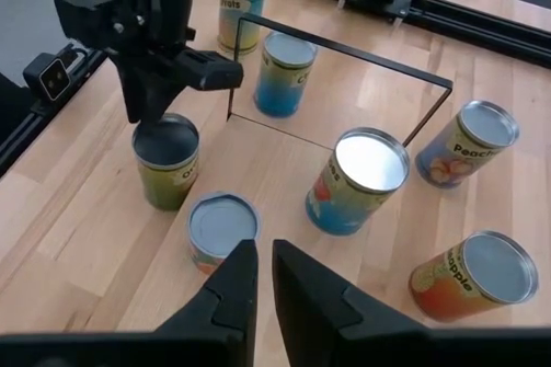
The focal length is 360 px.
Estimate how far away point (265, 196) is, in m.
0.396
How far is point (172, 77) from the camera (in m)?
0.297
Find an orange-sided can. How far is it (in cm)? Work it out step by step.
Pixel: (479, 278)
Edge pixels: (463, 241), (481, 311)
Span in the image = sqrt((481 - 463)^2 + (311 - 241)^2) = 72 px
Real span: about 6.7 cm
Distance = focal length * real span / span in the image = 360 * 6.7 / 72 = 33.5 cm
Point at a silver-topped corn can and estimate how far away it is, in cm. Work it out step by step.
Pixel: (224, 218)
Edge pixels: (191, 246), (248, 202)
Span in the image = sqrt((248 - 191)^2 + (246 - 202)^2) = 72 px
Real span: about 6.7 cm
Distance = focal length * real span / span in the image = 360 * 6.7 / 72 = 33.5 cm
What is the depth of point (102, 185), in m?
0.435
